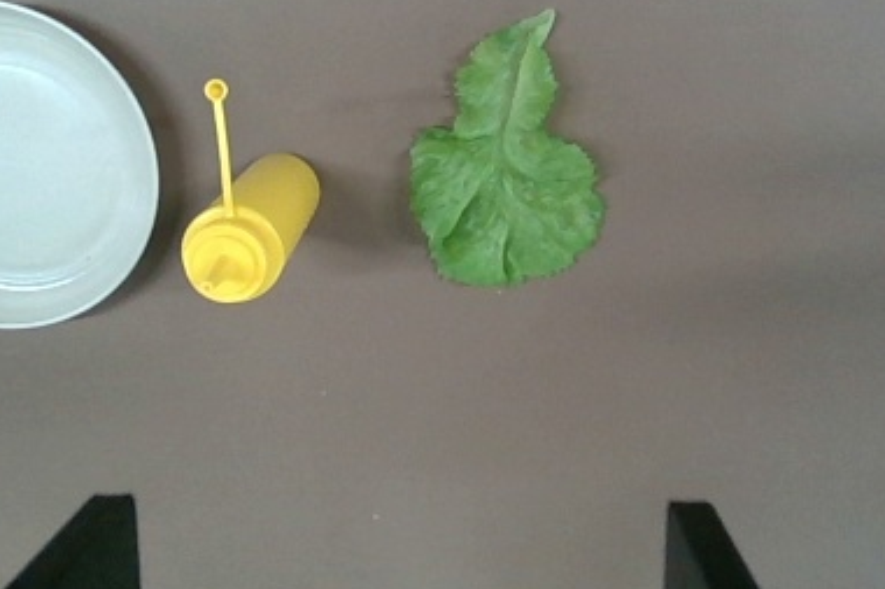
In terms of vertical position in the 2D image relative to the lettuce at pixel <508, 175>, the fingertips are further down.
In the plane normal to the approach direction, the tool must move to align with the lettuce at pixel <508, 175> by 3.8 cm to the right and 2.8 cm up.
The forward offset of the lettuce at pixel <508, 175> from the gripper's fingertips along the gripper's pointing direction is 37.6 cm.
